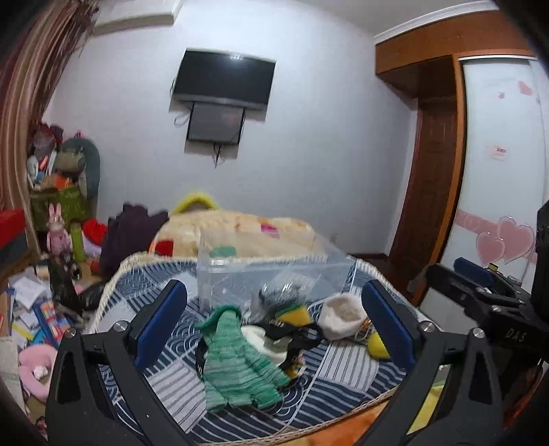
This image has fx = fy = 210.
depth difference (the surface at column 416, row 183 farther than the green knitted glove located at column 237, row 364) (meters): 1.77
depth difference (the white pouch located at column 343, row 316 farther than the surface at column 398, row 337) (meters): 0.19
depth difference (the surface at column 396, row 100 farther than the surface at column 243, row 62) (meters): 0.54
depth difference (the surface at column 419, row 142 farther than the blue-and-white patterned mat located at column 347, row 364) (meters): 1.65
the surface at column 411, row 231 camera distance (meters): 1.99
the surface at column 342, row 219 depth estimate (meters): 2.04
